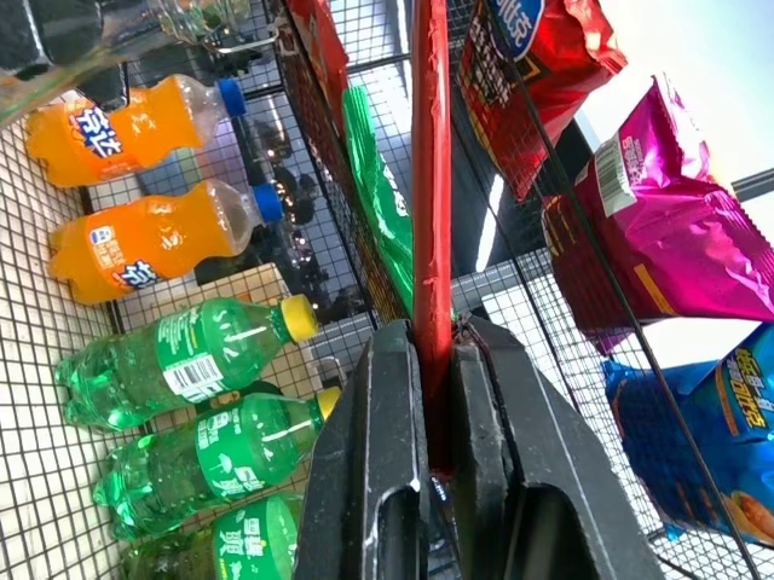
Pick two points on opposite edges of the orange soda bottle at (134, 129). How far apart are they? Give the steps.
Actual span ≈ 15.8 cm
Endpoints: (31, 155), (243, 102)
Span in the image = √((243 − 31)² + (155 − 102)²) = 219 px
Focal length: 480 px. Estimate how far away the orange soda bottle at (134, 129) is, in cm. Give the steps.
Distance from the camera = focal length × actual span ÷ span in the image = 480 × 15.8 ÷ 219 = 34.6 cm
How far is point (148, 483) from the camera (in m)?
0.29
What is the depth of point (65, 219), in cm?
36.2
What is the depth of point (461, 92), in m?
0.43
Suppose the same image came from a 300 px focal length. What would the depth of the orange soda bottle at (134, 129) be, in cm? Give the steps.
Distance from the camera = focal length × actual span ÷ span in the image = 300 × 15.8 ÷ 219 = 21.6 cm
